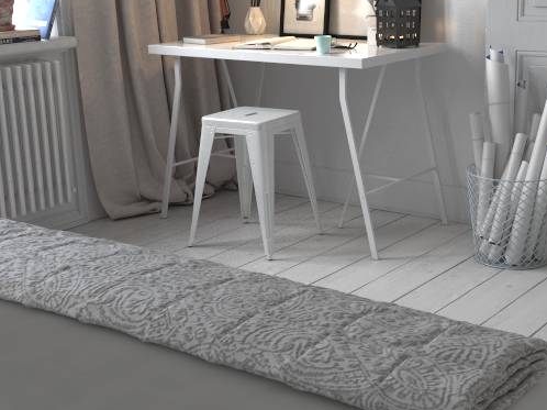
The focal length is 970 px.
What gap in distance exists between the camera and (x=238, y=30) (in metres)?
4.76

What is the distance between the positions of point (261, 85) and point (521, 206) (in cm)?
157

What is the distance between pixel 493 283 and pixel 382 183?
1.09m

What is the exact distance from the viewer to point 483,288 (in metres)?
3.40

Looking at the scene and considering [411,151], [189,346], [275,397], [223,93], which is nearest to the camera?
[275,397]

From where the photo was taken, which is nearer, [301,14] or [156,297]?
[156,297]

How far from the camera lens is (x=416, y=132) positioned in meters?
4.26

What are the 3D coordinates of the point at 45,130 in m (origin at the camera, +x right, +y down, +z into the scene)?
(-0.92, -0.30, 4.04)

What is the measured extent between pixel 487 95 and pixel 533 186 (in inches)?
21.1

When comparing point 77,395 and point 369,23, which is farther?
point 369,23

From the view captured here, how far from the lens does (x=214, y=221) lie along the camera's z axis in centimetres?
437

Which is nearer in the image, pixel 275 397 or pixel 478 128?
pixel 275 397

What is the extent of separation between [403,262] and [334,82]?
43.7 inches

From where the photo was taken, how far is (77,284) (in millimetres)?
1768

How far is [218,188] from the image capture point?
488 cm

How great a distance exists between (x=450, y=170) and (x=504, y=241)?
2.10 ft

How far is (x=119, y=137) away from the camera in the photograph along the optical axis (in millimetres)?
4368

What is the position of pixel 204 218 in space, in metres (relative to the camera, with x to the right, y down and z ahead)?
(-0.31, 0.06, 4.43)

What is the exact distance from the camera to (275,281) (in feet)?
5.87

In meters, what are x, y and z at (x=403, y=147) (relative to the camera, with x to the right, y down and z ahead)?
(0.58, -0.25, 4.32)

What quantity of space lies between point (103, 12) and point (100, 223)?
3.01ft

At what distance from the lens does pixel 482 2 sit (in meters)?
3.93

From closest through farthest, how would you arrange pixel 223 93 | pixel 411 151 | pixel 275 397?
pixel 275 397 → pixel 411 151 → pixel 223 93
